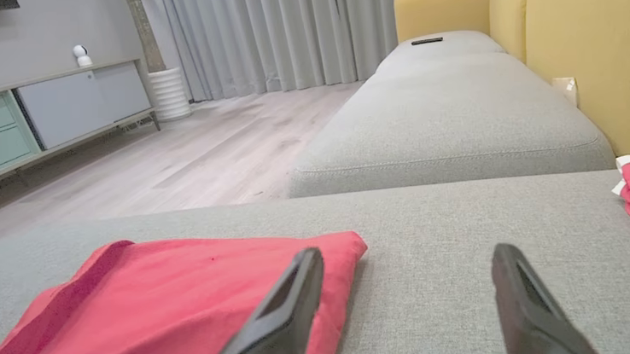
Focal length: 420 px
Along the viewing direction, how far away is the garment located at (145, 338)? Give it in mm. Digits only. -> 231
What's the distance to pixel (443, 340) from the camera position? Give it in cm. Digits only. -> 22.3
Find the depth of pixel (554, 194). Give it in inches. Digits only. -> 14.3
